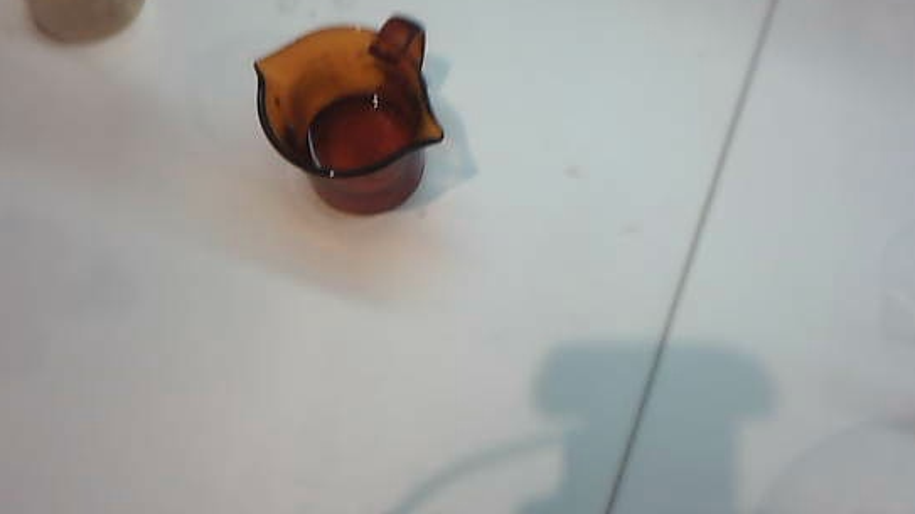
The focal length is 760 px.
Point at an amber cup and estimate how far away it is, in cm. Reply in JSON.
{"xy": [344, 112], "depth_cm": 31.8}
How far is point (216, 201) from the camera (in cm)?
32.1
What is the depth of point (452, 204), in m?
0.324
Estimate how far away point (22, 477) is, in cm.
29.0
